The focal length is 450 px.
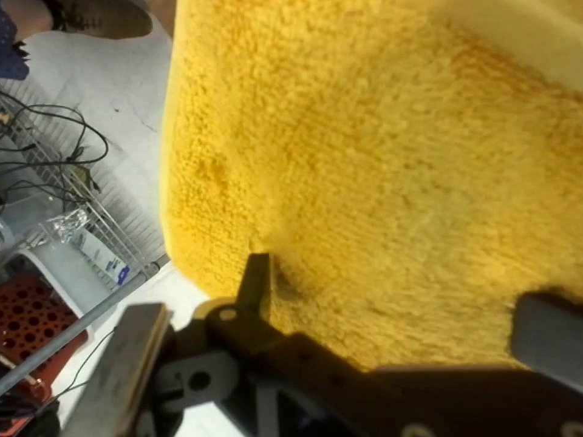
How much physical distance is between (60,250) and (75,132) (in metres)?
0.32

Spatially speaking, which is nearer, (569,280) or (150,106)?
(569,280)

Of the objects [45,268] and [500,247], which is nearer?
[500,247]

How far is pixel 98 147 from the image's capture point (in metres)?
1.23

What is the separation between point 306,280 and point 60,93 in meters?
1.27

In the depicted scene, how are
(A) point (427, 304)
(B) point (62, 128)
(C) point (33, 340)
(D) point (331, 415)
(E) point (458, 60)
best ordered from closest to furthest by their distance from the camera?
(D) point (331, 415)
(E) point (458, 60)
(A) point (427, 304)
(C) point (33, 340)
(B) point (62, 128)

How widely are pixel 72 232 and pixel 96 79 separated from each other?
39.7 cm

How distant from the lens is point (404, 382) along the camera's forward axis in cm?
8.8

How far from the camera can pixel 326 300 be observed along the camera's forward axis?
5.46 inches

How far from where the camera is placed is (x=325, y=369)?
3.38 inches

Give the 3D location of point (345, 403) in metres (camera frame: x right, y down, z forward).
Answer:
(0.009, 0.032, 0.076)

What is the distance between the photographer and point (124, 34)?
101.3cm

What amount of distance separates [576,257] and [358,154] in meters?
0.07

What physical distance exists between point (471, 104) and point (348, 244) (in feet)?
0.17

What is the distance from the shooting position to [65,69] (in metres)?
1.17

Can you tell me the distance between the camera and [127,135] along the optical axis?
3.873 ft

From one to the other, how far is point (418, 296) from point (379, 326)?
0.051ft

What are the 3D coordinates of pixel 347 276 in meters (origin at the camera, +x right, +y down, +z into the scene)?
(0.017, 0.018, 0.134)

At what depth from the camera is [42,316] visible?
1.09 m

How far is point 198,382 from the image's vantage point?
10.1 cm

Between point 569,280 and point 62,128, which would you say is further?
point 62,128

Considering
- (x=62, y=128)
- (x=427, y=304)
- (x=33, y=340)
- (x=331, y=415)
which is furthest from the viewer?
(x=62, y=128)

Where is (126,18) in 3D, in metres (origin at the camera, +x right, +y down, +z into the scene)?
(-0.357, -0.434, 0.992)
